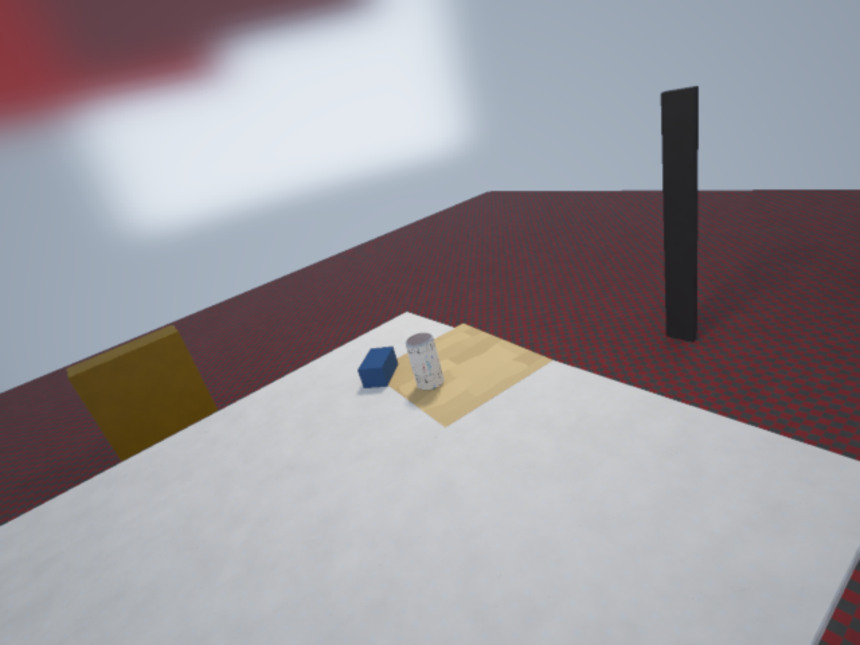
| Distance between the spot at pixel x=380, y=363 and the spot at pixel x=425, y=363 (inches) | 5.5 inches |
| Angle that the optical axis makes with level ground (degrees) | 25 degrees |
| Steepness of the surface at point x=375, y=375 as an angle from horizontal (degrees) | 88 degrees |
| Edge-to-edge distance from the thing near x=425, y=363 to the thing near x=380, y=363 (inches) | 3.0 inches |
